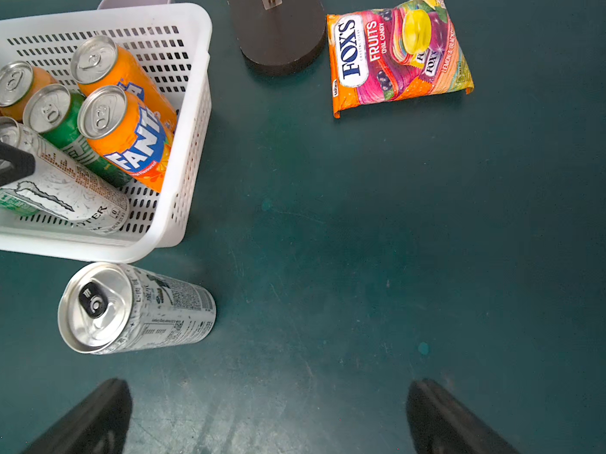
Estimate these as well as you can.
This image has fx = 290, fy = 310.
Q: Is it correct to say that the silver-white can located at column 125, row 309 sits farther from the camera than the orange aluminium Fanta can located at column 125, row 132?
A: no
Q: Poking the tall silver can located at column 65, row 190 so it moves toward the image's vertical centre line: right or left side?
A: left
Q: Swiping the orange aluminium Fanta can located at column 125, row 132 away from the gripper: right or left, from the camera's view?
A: left
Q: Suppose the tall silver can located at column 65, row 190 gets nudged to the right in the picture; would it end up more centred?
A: yes
